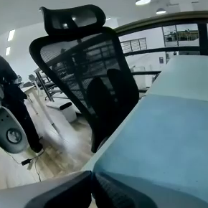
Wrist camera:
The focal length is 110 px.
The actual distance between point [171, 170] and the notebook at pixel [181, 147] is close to 3.6 cm.
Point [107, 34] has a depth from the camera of 59.0 cm.
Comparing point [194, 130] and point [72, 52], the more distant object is point [72, 52].
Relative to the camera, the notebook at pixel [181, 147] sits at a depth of 12.6 cm.
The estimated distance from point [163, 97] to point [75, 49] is 41.2 cm.
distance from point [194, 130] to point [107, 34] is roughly 64.0 cm
